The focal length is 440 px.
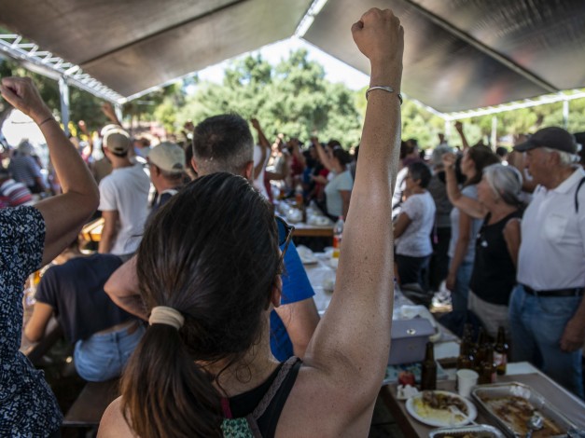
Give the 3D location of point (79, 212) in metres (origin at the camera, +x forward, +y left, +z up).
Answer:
(1.39, 0.67, 0.02)

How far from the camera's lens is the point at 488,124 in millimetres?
43350

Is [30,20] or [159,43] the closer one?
[30,20]

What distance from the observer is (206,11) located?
750cm

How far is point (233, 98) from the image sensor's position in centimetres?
2897

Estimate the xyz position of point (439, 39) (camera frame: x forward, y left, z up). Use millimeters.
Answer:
(8308, -2744, 3347)

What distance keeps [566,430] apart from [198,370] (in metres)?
1.81

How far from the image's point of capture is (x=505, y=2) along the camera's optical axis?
610 centimetres

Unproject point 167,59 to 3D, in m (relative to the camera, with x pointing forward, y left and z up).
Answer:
(9.93, 2.82, 3.60)

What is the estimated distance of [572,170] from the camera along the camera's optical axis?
9.02 feet

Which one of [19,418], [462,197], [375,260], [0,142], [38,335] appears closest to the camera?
[375,260]

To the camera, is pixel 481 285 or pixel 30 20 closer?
pixel 481 285

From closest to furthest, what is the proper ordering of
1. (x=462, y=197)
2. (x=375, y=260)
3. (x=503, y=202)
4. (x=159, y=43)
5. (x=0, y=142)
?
(x=375, y=260) < (x=503, y=202) < (x=462, y=197) < (x=159, y=43) < (x=0, y=142)

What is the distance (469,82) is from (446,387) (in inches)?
380

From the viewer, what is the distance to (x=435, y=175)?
5541mm

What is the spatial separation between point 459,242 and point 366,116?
11.0 ft

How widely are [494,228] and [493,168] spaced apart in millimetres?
439

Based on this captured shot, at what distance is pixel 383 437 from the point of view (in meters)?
3.20

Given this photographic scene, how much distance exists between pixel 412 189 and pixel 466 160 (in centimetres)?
58

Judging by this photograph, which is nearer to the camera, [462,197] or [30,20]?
[462,197]

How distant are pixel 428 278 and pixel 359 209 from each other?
5293 millimetres

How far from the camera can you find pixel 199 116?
29.4 meters

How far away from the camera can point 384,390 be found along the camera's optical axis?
221cm
